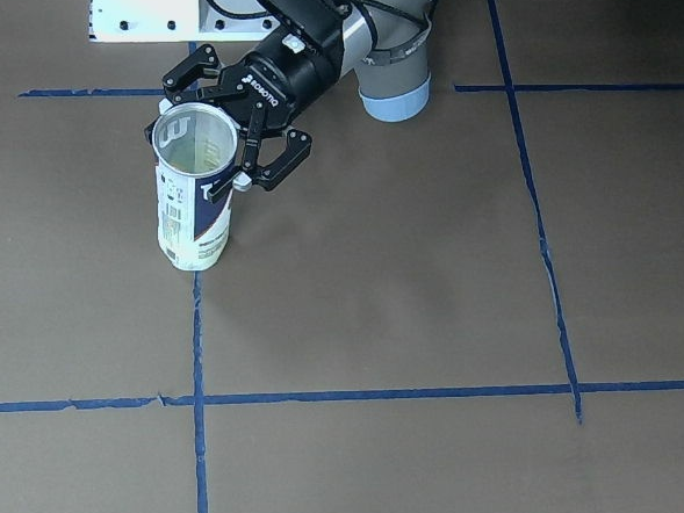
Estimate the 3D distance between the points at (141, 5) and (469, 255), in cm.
52.2
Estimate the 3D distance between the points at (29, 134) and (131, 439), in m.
0.396
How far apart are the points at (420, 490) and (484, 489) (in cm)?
6.5
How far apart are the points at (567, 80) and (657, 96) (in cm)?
11.6
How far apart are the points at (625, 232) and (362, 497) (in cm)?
44.8
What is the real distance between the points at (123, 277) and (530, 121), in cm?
54.4
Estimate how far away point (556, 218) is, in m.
0.944
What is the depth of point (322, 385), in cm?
84.5
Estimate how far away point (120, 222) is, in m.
0.914
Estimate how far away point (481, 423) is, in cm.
84.1
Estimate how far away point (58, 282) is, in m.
0.881
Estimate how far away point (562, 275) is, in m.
0.914
